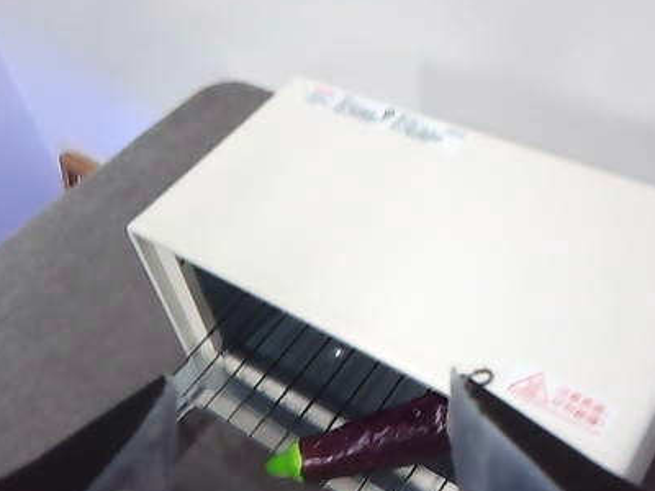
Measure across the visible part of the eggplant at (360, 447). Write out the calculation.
True size ≈ 3.6 cm
Endpoints: (351, 420), (370, 473)
Size in pixels = sqrt((370 - 351)^2 + (473 - 420)^2) = 56 px
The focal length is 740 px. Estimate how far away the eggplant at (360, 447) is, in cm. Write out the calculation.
Depth = focal length * true size / size in pixels = 740 * 3.6 / 56 = 47.6 cm
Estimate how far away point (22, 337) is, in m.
0.737
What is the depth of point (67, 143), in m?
1.441
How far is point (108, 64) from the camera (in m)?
1.128
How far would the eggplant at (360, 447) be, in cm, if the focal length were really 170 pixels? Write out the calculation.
Depth = focal length * true size / size in pixels = 170 * 3.6 / 56 = 10.9 cm
